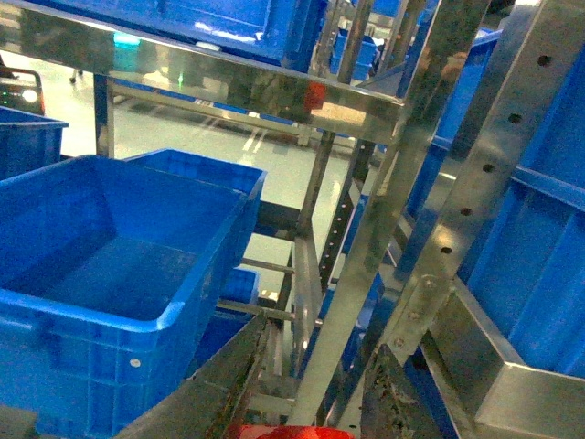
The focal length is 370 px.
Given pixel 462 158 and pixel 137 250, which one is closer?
pixel 462 158

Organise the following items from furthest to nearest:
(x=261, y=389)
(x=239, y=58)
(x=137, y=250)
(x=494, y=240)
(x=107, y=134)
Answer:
(x=107, y=134)
(x=137, y=250)
(x=261, y=389)
(x=494, y=240)
(x=239, y=58)

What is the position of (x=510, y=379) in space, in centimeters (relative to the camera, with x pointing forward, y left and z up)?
(32.0, -18.7, -13.3)

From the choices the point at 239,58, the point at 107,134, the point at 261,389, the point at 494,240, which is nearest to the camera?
the point at 239,58

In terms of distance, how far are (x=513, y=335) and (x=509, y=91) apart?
22.6 centimetres

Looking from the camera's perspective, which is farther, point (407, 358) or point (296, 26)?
point (407, 358)

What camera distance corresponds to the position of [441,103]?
30.3 centimetres

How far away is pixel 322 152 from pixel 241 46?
0.723 m

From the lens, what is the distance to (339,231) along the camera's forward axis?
1132mm

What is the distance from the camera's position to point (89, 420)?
362 millimetres

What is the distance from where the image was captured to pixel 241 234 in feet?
2.435

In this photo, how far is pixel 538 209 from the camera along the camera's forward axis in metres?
0.354

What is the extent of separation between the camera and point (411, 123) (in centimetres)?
31.1

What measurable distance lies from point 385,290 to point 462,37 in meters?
0.303

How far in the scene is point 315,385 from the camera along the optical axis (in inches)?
19.02

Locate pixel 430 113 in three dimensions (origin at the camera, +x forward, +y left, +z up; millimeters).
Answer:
(308, -111, 96)

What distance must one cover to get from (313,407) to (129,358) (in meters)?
0.280

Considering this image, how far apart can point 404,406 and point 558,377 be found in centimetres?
33.4

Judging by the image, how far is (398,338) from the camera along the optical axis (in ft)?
1.569

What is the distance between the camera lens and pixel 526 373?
31.7 centimetres

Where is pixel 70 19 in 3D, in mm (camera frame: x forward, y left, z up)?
(296, 184, 169)

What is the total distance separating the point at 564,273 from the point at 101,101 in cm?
114.1

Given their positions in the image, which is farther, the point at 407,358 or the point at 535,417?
the point at 407,358
